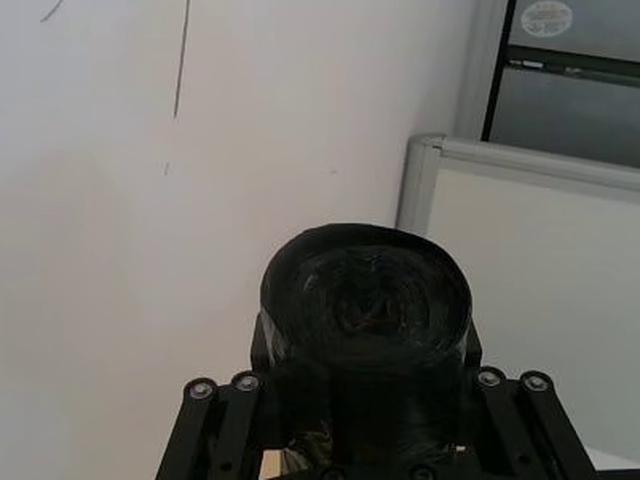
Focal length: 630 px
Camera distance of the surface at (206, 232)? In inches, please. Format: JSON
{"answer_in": 13.6}
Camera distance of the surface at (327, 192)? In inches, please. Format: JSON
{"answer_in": 20.4}
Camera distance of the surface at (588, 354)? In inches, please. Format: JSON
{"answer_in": 29.1}
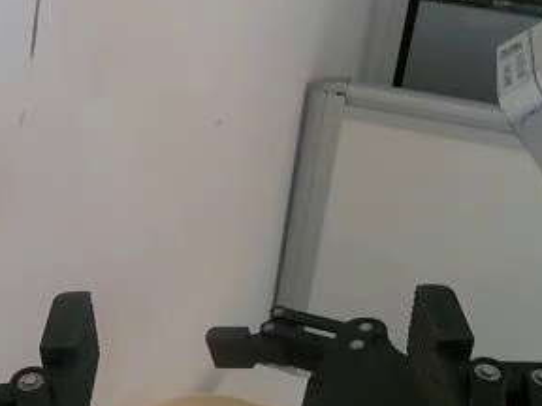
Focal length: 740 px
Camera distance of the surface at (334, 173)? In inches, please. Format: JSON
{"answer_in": 29.3}
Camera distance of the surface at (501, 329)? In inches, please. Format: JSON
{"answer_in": 29.8}
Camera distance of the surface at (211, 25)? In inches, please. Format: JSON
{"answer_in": 17.6}
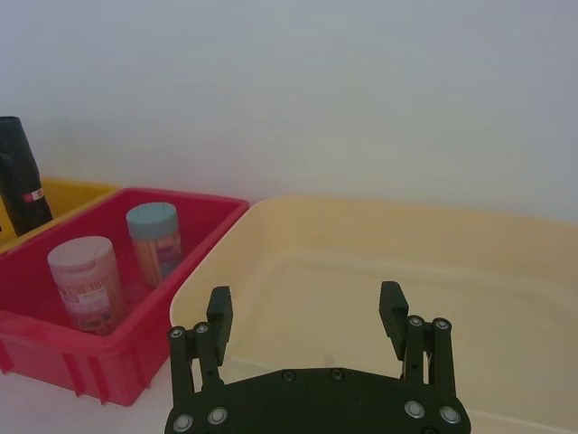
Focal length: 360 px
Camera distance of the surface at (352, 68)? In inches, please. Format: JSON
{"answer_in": 14.0}
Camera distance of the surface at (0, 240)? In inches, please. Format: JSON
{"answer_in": 17.8}
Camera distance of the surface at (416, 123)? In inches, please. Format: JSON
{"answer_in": 14.2}
